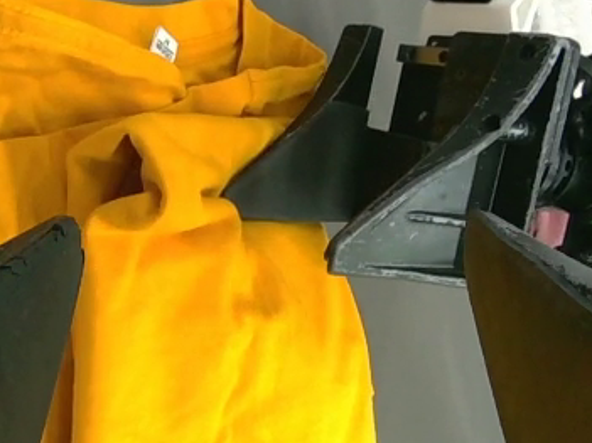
**Is the orange t-shirt at 172,312 less than 0.06 m away from the gripper tips or not? True or false?**
False.

